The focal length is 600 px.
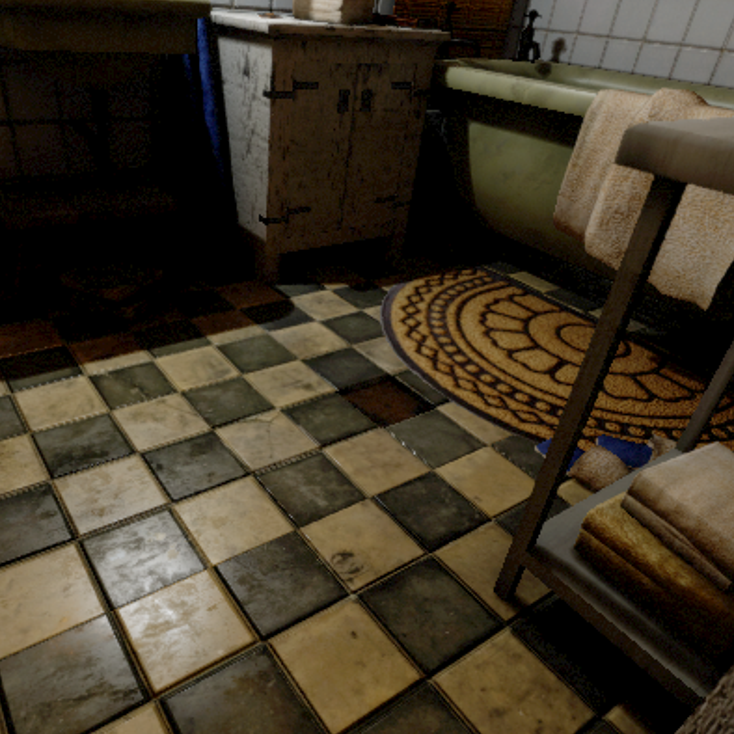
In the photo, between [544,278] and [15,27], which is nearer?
[15,27]

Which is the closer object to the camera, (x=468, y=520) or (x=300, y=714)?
(x=300, y=714)

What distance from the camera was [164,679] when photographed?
953 mm

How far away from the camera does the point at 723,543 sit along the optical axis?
37.7 inches

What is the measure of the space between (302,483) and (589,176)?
1.39 metres

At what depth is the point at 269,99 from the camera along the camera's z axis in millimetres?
2094

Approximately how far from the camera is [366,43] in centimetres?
223

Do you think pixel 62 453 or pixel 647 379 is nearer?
pixel 62 453

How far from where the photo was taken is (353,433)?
5.37 feet

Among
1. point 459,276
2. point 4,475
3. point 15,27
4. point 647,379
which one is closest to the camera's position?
point 4,475

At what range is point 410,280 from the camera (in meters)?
2.64

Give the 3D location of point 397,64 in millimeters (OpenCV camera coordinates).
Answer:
(99, -1124, 2366)

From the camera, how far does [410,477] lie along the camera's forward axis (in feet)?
4.94

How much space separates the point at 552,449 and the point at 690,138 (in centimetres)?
50

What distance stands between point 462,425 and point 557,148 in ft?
3.89

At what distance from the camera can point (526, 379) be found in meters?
2.02

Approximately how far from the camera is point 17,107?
2010 mm

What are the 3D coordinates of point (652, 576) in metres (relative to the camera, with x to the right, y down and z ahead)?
(0.47, 0.35, 1.02)

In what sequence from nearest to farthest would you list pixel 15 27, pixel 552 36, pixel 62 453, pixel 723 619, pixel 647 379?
pixel 723 619, pixel 62 453, pixel 15 27, pixel 647 379, pixel 552 36

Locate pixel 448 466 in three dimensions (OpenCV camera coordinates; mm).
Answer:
(204, 267, 1565)

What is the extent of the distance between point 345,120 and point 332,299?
662 millimetres

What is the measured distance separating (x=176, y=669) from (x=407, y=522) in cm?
60

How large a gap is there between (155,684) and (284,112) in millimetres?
1861
